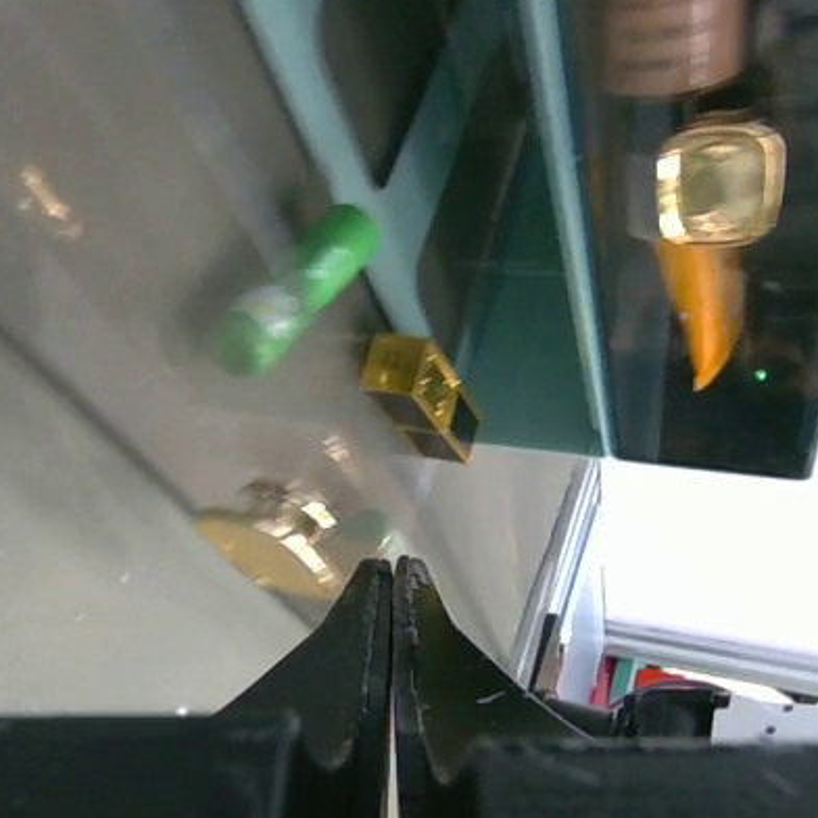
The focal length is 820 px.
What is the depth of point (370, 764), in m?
0.070
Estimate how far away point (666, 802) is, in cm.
3.2
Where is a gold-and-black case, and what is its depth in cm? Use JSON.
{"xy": [420, 393], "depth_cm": 29.5}
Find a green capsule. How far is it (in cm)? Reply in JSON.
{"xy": [297, 289], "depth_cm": 25.7}
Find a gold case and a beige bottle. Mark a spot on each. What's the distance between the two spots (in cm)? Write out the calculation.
Gold case: at (720, 178), depth: about 20.4 cm
Beige bottle: at (672, 15), depth: about 19.7 cm
Gap in the image plane: about 4.0 cm
Depth gap = 20.4 - 19.7 = 0.7 cm
Straight-line distance = sqrt(gap in the image plane^2 + depth gap^2) = sqrt(4.0^2 + 0.7^2) = 4.1 cm
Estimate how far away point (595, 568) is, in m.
0.865
